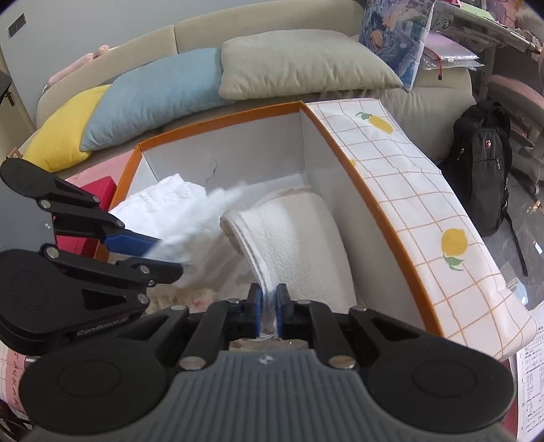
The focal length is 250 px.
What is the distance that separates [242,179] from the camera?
35.1 cm

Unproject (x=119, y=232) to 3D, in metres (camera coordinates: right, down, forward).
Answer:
(-0.102, 0.002, 0.155)

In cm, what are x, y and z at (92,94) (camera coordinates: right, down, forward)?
(-64.1, -48.9, 66.3)

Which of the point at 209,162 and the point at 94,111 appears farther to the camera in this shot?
the point at 94,111

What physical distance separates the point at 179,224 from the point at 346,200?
14.3 centimetres

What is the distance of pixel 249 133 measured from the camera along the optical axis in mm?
301

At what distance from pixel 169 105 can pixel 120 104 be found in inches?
6.19

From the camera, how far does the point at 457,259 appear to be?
9.33 inches

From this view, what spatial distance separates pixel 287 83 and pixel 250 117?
0.975 ft

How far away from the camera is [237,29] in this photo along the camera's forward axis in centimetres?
91.2

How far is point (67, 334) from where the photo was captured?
0.228ft

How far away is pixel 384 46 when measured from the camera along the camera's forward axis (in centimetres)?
56.7

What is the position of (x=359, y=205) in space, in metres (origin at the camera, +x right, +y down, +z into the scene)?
(0.070, -0.018, 0.188)

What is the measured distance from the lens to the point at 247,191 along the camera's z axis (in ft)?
1.16

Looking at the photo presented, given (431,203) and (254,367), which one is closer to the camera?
(254,367)

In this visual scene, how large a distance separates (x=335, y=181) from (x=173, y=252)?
0.516ft

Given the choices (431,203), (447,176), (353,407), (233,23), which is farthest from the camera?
(233,23)

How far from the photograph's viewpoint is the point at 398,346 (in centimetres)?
5.9

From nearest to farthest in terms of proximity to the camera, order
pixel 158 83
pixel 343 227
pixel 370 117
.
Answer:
pixel 343 227
pixel 370 117
pixel 158 83

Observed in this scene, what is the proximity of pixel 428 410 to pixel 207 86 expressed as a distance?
25.38 inches

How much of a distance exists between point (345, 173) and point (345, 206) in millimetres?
33

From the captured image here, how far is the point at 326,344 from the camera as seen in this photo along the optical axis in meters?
0.06

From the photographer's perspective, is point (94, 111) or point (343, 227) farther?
point (94, 111)
